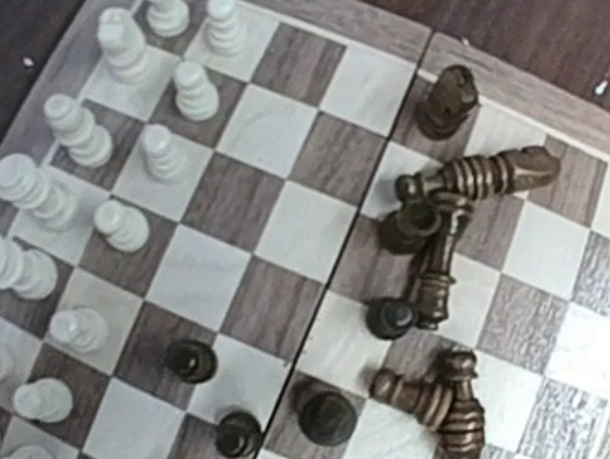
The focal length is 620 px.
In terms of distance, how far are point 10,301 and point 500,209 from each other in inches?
7.50

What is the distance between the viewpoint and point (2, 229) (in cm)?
22.5

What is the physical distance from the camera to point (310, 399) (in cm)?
21.1

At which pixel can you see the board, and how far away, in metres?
(268, 131), 0.233 metres

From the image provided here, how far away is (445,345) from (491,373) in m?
0.02

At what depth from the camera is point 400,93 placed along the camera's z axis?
23.8cm

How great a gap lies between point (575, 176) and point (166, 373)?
17.4cm

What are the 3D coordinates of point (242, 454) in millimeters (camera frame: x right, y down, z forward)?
(-20, 69, 184)

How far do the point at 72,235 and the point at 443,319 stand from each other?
13.9cm

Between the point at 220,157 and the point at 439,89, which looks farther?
the point at 220,157

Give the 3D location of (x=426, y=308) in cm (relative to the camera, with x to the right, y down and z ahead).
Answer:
(4.1, 2.7, 20.8)

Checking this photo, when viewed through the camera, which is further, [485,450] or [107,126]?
[107,126]

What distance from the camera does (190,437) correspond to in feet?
0.68

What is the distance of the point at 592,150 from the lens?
0.23m

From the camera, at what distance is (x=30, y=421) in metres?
0.21

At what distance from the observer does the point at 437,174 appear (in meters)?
0.22

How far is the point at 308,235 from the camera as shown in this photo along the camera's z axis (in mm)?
225
